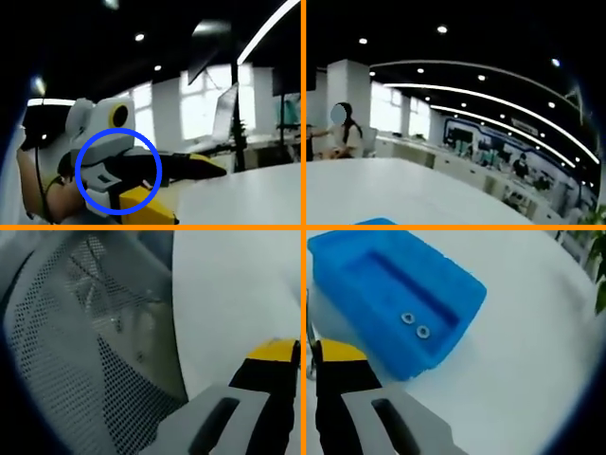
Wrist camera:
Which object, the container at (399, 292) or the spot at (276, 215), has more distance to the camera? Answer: The spot at (276, 215)
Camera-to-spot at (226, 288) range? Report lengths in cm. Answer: 21.9 cm
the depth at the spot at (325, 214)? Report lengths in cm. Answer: 37.6 cm
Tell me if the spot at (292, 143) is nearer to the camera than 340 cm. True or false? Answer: True
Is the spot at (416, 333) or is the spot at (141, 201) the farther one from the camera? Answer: The spot at (416, 333)
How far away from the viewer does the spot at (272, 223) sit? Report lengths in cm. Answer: 34.9 cm
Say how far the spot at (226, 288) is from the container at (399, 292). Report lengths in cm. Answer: 20.2 cm
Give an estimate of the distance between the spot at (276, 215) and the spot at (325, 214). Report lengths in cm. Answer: 9.3 cm
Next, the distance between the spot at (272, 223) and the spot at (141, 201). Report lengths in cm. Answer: 26.6 cm
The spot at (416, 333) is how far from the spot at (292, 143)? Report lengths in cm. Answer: 216.8 cm
